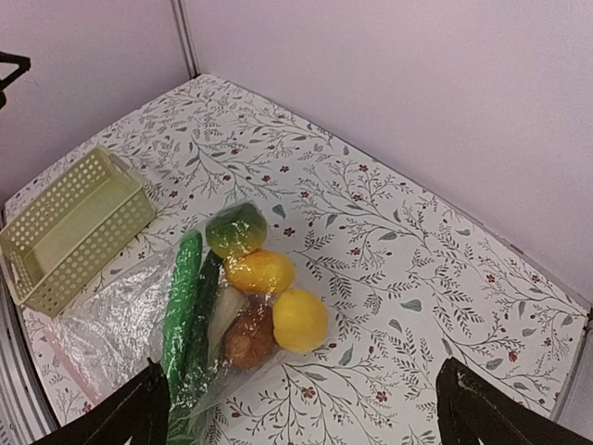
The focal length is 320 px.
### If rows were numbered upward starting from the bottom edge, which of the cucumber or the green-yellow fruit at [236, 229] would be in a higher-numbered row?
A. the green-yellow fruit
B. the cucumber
A. the green-yellow fruit

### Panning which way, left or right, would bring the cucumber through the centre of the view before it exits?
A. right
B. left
B. left

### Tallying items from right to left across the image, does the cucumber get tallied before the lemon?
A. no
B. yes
A. no

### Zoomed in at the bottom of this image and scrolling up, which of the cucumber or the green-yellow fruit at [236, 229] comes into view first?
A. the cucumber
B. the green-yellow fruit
A. the cucumber

